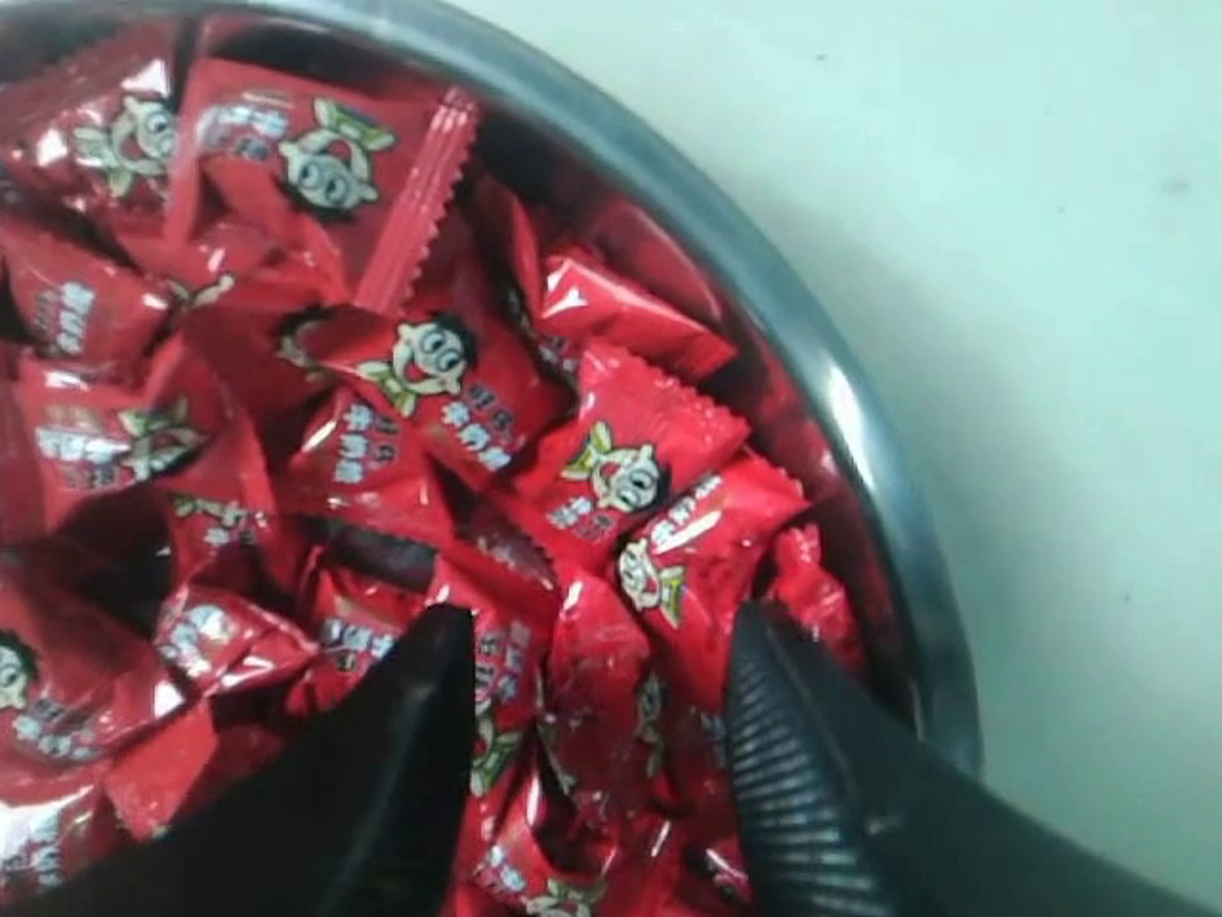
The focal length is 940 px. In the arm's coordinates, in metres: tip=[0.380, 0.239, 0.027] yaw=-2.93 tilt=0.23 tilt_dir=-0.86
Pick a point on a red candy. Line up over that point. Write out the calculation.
Red candy: at (642, 440)
Where the gripper would land: (621, 594)
Offset right in the image ≈ 0.004 m
Offset up in the image ≈ 0.026 m
Image right, in the arm's axes = (cos(yaw), sin(yaw)) = (cos(-2.93), sin(-2.93)) = (-0.978, -0.210)
Image up, in the arm's axes = (-sin(yaw), cos(yaw)) = (0.210, -0.978)
Move = offset right × image right + offset up × image up = 0.004 × (-0.978, -0.210) + 0.026 × (0.210, -0.978) = (0.002, -0.026) m
New position = tip + move = (0.380, 0.239) + (0.002, -0.026) = (0.382, 0.213) m
Distance to move = √(0.002² + (-0.026)²) = 0.026 m
Lined up to begin with (within 0.02 m)? 0.026 ≥ 0.02, so no
